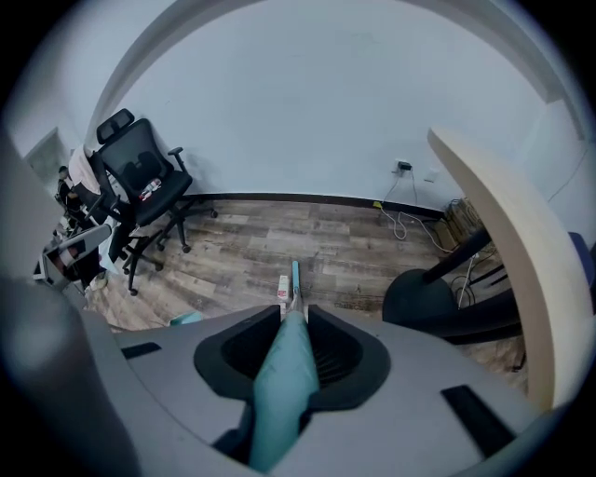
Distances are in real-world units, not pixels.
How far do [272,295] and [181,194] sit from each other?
3.012ft

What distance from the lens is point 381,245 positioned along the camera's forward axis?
0.868 m

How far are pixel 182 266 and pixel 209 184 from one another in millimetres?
783

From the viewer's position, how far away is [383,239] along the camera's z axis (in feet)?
2.928

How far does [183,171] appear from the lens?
0.912 meters

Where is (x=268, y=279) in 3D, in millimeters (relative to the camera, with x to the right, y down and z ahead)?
(-168, 255, 812)

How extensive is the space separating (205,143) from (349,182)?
1.099 metres

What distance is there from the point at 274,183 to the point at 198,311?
1.048 meters

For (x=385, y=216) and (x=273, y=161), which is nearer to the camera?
(x=273, y=161)

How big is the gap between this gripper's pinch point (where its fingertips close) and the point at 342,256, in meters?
0.804

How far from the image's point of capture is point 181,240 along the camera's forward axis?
94.2 cm

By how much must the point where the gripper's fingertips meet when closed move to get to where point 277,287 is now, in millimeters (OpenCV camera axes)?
(-102, 236, 676)

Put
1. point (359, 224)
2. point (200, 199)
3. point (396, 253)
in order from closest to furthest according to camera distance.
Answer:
1. point (396, 253)
2. point (359, 224)
3. point (200, 199)

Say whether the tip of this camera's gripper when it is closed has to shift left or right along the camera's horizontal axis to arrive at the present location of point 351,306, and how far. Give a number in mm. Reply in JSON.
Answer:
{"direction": "right", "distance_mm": 298}

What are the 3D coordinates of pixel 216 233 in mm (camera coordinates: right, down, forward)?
(-657, -32, 1062)

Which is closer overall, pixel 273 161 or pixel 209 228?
pixel 273 161

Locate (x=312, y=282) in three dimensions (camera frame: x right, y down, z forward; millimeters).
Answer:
(88, 260, 778)

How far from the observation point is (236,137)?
2.535 feet

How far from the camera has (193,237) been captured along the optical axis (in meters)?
1.070

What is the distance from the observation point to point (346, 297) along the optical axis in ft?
2.328

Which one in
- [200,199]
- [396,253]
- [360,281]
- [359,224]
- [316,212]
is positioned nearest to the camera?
[360,281]

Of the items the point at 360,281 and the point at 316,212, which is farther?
the point at 316,212

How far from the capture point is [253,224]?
1.077 metres

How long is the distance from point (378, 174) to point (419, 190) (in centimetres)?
36.2

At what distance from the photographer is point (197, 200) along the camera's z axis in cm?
131.8

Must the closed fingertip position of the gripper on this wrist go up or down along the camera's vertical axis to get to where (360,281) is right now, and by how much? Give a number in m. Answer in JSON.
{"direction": "down", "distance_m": 0.204}

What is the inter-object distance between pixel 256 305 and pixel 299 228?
57.7cm
